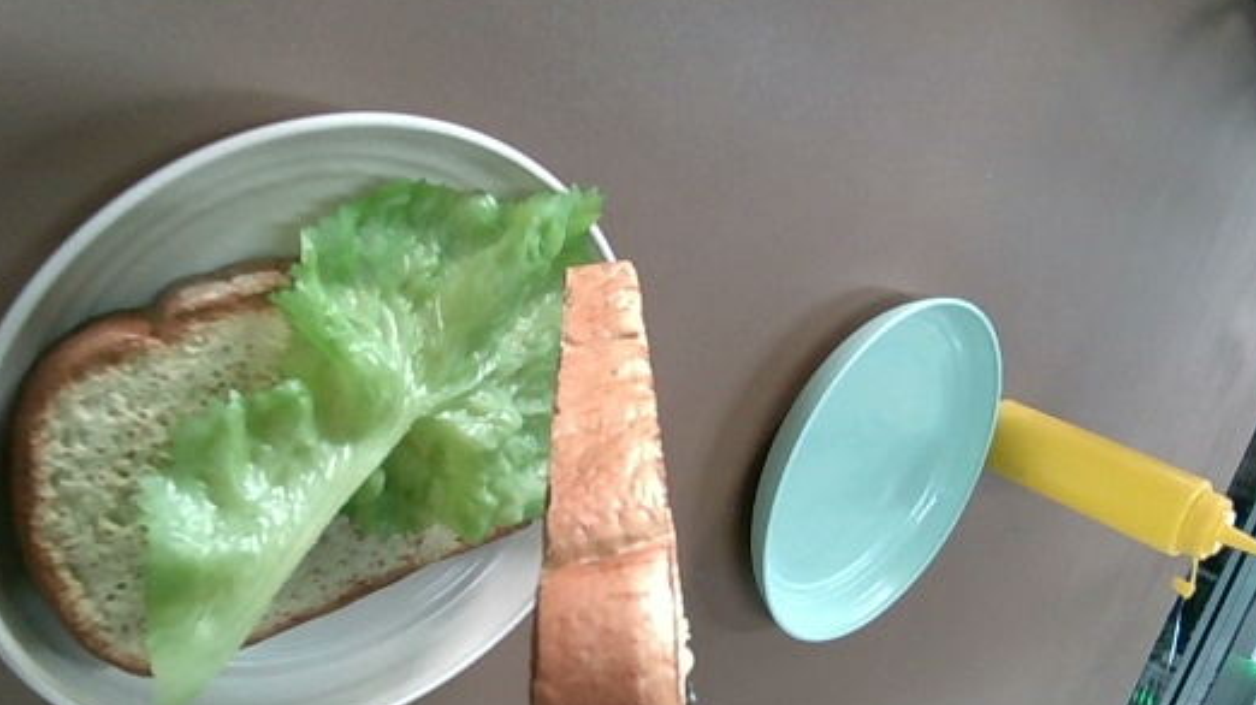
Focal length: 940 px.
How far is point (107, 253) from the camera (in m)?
0.213
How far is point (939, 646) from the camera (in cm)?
70.6
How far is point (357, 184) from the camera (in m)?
0.252
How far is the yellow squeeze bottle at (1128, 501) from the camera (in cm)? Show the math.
Actual size ≈ 4.7 cm
Endpoints: (1116, 529), (1149, 457)
Size in the image = √((1149 - 1116)² + (529 - 457)²) = 79 px
Depth = focal length × actual size / size in the image = 940 × 4.7 / 79 = 55.9 cm
